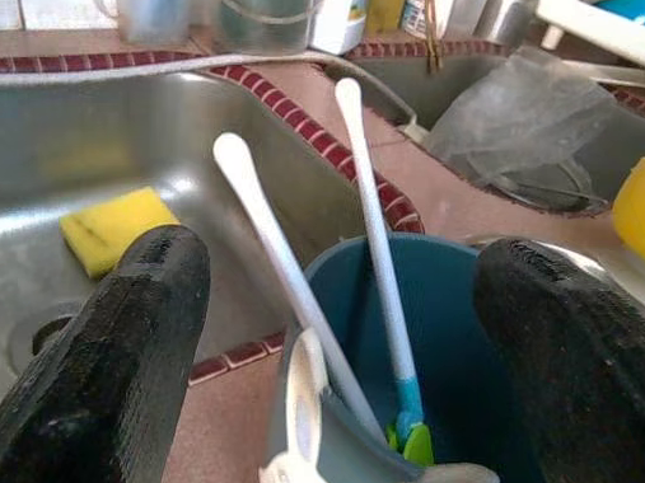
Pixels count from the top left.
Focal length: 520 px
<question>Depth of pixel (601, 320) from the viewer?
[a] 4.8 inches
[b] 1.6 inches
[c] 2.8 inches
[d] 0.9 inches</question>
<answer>[c]</answer>
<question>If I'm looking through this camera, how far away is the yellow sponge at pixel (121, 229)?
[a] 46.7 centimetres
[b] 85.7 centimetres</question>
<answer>[a]</answer>
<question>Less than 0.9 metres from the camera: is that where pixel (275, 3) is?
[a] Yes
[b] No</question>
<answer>[a]</answer>
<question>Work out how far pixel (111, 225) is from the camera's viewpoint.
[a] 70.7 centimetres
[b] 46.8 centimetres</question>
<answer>[b]</answer>
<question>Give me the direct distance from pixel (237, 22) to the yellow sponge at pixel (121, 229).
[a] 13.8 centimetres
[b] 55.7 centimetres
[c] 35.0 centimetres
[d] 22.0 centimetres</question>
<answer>[d]</answer>
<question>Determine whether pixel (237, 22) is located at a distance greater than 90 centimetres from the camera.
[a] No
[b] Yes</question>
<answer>[a]</answer>
